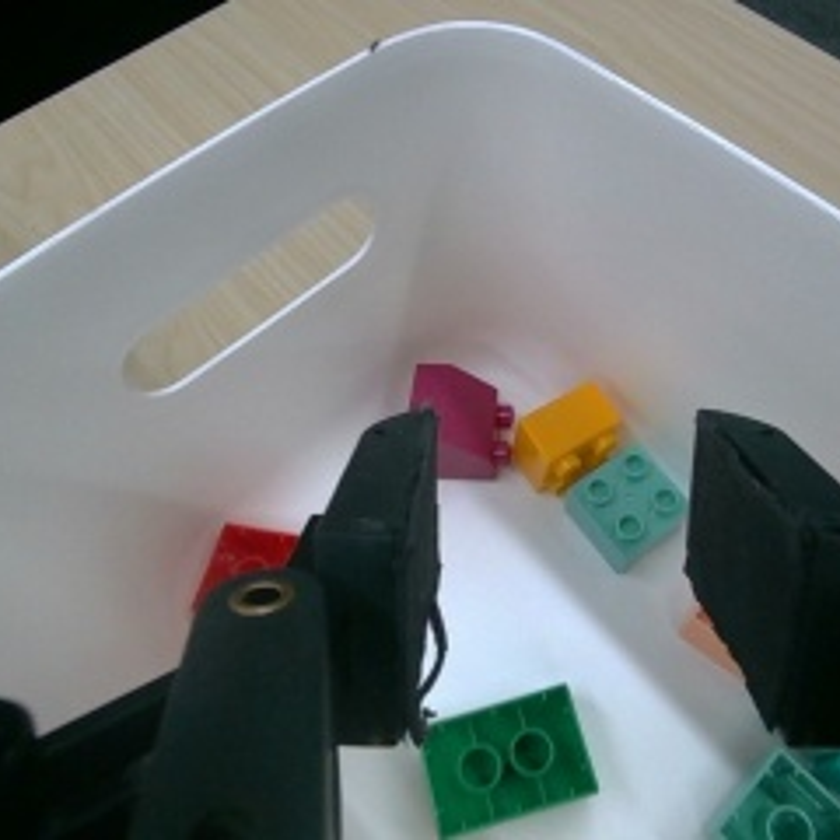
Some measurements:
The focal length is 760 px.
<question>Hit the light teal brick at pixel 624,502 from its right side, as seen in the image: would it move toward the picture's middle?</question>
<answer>yes</answer>
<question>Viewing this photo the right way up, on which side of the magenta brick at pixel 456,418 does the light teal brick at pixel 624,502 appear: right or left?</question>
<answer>right</answer>
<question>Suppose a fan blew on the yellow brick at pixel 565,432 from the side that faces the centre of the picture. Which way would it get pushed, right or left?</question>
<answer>right</answer>
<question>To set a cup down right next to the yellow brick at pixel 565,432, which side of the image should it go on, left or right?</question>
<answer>right</answer>
